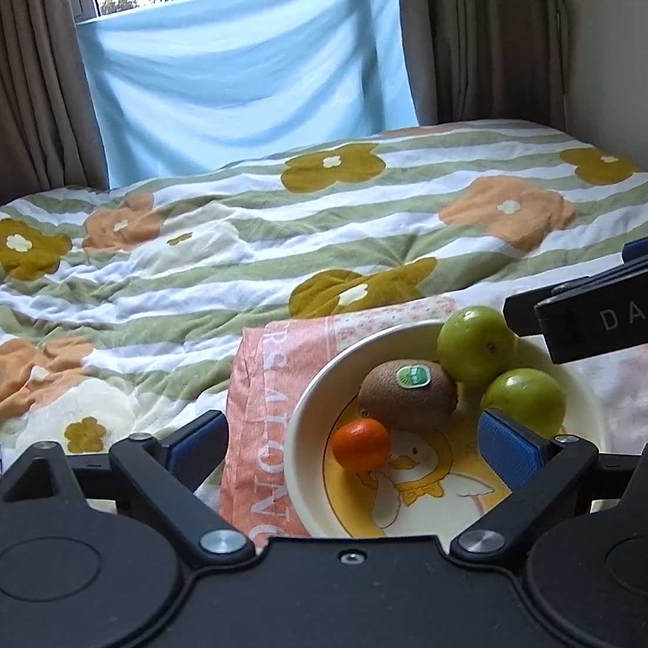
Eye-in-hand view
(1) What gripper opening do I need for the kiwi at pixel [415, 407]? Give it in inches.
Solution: 2.5 in
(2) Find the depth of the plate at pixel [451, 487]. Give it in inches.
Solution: 9.8 in
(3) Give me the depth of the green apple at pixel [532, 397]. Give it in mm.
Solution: 234 mm
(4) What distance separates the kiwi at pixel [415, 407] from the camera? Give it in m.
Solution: 0.267 m
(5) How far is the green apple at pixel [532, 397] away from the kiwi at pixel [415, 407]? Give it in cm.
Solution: 7.3 cm
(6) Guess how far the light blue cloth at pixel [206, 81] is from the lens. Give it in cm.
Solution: 126.0 cm
